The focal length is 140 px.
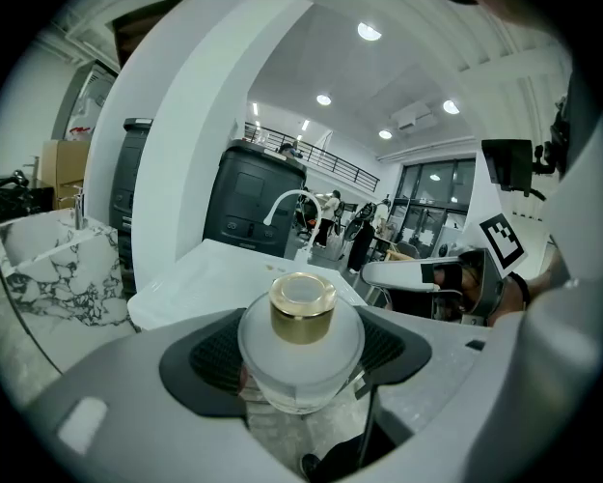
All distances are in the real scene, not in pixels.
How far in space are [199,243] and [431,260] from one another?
0.79m

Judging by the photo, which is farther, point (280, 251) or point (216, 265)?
point (280, 251)

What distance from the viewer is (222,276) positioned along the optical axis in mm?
451

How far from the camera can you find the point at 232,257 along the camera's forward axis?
57.8cm

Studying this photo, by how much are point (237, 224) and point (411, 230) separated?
21.270 ft

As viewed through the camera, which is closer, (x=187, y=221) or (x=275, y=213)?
(x=187, y=221)

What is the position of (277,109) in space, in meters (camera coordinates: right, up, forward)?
(-0.982, 5.272, 4.582)

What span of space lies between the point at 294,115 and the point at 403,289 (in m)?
7.07

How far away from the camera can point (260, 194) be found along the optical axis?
2.687 ft

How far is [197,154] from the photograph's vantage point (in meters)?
0.37

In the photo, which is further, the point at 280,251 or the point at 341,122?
the point at 341,122

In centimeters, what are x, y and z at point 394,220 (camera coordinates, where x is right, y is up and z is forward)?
(427.7, 95.1, 601.7)

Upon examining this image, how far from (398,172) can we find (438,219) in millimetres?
3221

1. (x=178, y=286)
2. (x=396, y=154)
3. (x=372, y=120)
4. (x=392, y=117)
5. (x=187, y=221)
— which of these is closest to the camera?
(x=178, y=286)

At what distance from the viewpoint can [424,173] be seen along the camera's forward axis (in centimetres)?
480.4

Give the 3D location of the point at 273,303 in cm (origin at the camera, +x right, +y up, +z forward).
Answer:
(-1.5, -3.3, 7.4)

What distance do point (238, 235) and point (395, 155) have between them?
303.96 inches

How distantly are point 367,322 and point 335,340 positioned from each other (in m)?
0.02

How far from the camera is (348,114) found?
14.863 ft

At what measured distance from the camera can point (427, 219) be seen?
14.674 ft

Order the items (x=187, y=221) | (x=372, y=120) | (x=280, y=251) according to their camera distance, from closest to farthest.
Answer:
(x=187, y=221), (x=280, y=251), (x=372, y=120)

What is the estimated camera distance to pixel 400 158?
5.49 metres

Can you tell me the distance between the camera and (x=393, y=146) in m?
5.33
